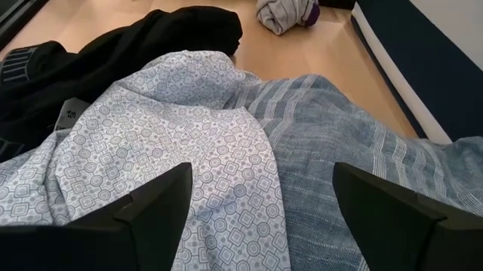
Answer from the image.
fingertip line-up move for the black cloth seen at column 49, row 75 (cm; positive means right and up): -17.0, 3.0
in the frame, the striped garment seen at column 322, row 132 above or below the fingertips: above
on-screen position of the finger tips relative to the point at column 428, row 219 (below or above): above
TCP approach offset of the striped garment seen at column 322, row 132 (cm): 6.0
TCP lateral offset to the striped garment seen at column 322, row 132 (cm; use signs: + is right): 4.5
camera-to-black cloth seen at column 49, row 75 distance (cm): 20.3
